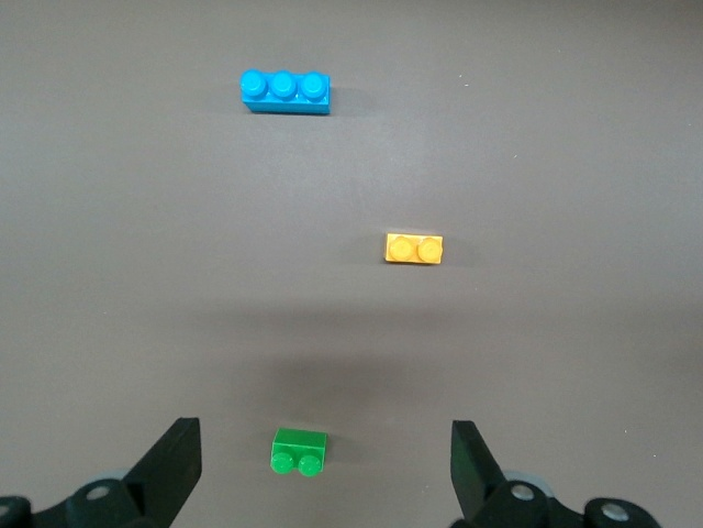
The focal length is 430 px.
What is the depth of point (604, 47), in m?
0.49
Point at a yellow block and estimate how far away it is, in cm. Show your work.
Position in the image: (403, 248)
Endpoints: (386, 247), (442, 250)
Apparent size = sqrt((442 - 386)**2 + (250 - 247)**2) = 56 px
Real size ~ 6.2 cm
Distance = focal length * real size / apparent size = 430 * 6.2 / 56 = 47.6 cm
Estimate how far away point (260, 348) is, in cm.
52.6
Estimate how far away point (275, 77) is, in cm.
44.5
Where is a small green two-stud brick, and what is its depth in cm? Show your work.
Position in the image: (297, 448)
Endpoints: (273, 449), (324, 455)
Apparent size = sqrt((324 - 273)**2 + (455 - 449)**2) = 51 px
Real size ~ 6.1 cm
Distance = focal length * real size / apparent size = 430 * 6.1 / 51 = 51.4 cm
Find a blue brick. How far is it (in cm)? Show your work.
Position in the image: (281, 92)
Endpoints: (240, 90), (329, 93)
Apparent size = sqrt((329 - 240)**2 + (93 - 90)**2) = 89 px
Real size ~ 9.4 cm
Distance = focal length * real size / apparent size = 430 * 9.4 / 89 = 45.4 cm
